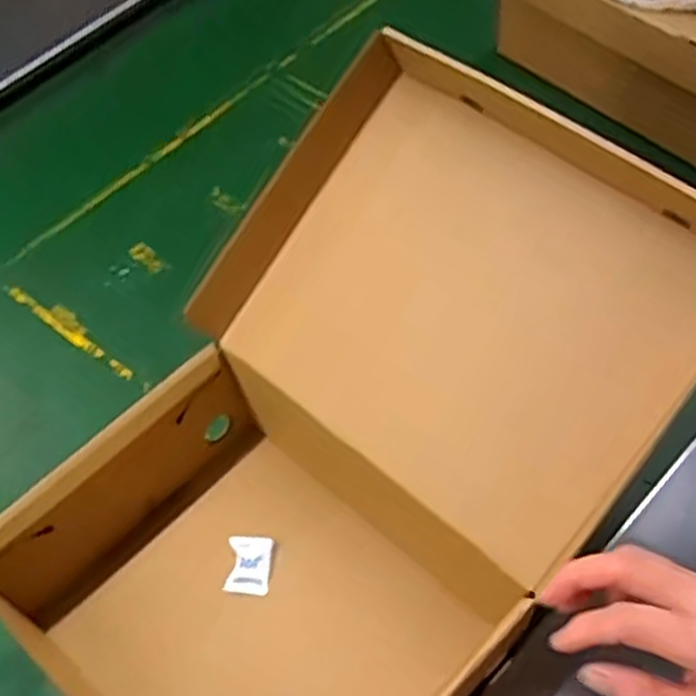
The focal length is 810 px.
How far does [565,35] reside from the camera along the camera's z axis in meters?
0.858

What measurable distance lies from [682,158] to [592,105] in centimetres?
11.5

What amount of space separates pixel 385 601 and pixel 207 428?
20.3cm

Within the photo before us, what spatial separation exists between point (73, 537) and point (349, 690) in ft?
0.765

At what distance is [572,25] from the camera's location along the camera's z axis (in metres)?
0.842

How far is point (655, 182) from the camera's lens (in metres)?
0.480

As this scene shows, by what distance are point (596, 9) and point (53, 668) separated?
2.447ft

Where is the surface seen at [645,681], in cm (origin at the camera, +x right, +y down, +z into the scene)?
(13.8, 15.4, 34.4)

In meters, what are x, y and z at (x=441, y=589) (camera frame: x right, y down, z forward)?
(0.072, 0.187, 0.595)

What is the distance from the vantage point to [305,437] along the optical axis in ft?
2.197

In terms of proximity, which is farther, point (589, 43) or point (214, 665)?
point (589, 43)

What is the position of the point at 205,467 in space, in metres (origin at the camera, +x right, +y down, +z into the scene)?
(-0.116, 0.103, 0.671)

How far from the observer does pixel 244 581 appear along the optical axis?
61.6 cm

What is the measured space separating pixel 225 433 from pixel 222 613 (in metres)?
0.149

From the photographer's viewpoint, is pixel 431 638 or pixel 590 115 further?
pixel 590 115

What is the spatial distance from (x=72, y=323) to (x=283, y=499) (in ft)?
0.946

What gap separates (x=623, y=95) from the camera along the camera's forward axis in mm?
838

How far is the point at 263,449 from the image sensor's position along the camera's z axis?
2.218 feet

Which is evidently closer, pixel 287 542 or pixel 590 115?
pixel 287 542

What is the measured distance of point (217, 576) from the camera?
620mm

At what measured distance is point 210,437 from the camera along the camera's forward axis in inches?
26.46
